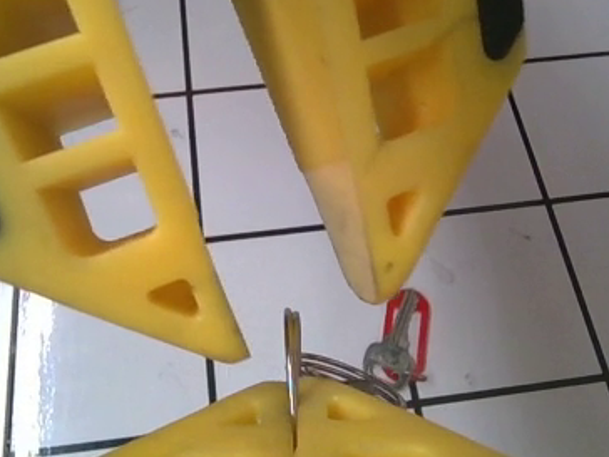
Report the depth value at the point at (x=430, y=447). Give it in centimetres. Digits only.
7.3

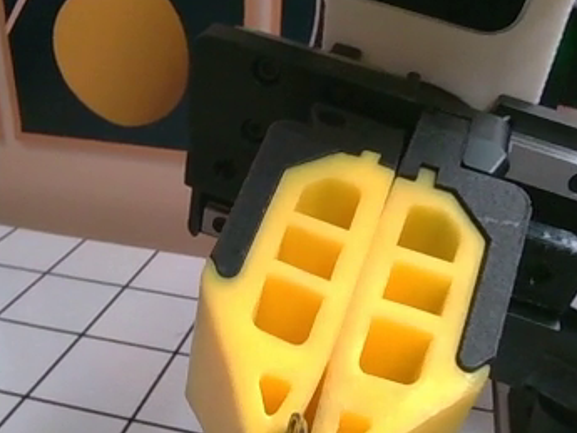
Report the depth value at the point at (x=383, y=194). Give it in centimetres. Digits only.
12.3

